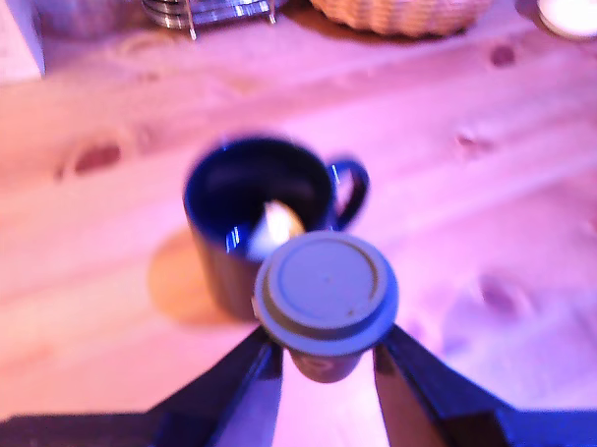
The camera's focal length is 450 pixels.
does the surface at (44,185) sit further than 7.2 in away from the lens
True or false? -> True.
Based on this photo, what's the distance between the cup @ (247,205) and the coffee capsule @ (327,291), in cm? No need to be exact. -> 20
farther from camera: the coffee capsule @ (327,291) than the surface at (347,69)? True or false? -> False.
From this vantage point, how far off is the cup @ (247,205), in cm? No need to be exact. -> 30
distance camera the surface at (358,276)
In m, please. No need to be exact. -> 0.11
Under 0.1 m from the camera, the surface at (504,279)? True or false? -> False.
